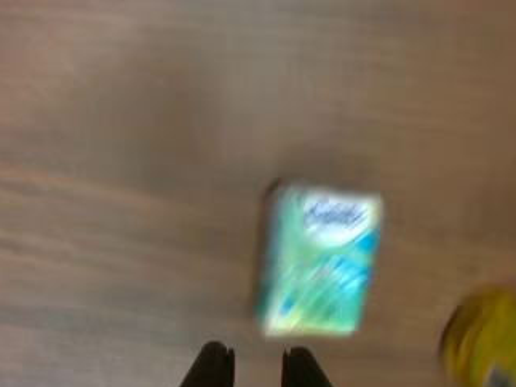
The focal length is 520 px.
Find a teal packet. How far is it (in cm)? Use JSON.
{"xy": [326, 221], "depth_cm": 24.8}
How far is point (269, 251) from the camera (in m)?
0.281
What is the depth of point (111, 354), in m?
0.279
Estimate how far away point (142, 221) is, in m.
0.269
